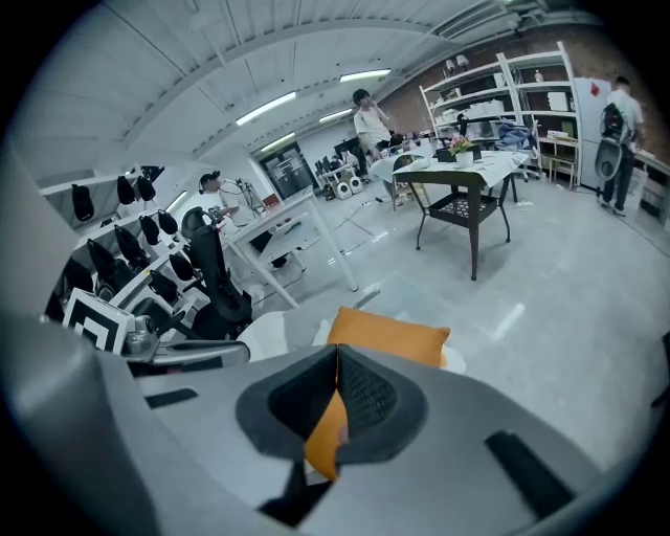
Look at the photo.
Operator: Depth of the point at (259, 224) from the viewer (cm)? Format: JSON
Robot: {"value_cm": 81.8}
Operator: Depth of the point at (407, 132) from the viewer (cm)? Format: JSON
Robot: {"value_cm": 378.1}
Operator: Depth of the point at (472, 282) from the viewer (cm)? Format: JSON
Robot: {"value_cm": 82.8}
Operator: Depth of the point at (357, 129) from the viewer (cm)? Format: JSON
Robot: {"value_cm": 169.0}
Operator: Depth of the point at (446, 201) from the viewer (cm)? Format: JSON
Robot: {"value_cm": 103.3}
